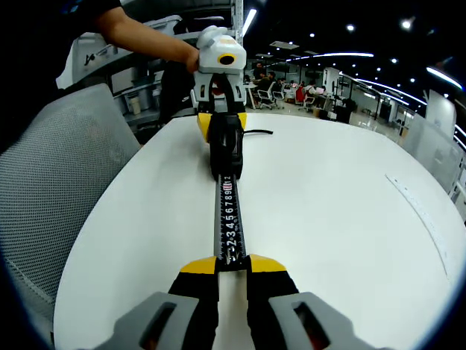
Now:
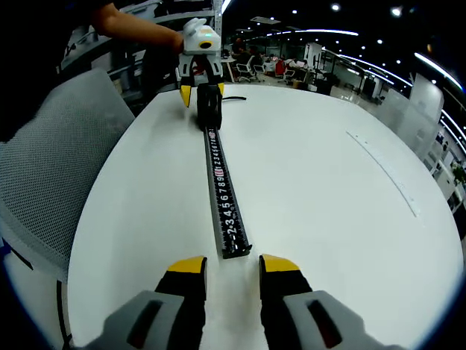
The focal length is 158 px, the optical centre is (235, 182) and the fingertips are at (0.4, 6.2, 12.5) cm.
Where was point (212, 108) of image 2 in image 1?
[228, 149]
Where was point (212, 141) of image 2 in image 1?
[227, 193]
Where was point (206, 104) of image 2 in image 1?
[220, 143]
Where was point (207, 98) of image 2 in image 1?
[221, 136]
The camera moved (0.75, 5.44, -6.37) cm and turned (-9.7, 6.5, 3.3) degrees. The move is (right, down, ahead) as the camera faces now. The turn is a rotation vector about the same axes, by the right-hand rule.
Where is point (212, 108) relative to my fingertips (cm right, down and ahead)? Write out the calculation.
Match in image 1: (228, 149)
Lens distortion: too large to triangulate
Depth by eye ≈ 25.9 cm
Right of the camera ≈ -4.2 cm
Down from the camera ≈ -13.2 cm
From the fingertips = (right, down, depth) - fingertips = (-4.2, -13.2, 25.9) - (0.4, 6.2, 12.5) = (-4.6, -19.4, 13.4) cm
If I closed now, would that point be between the fingertips? no
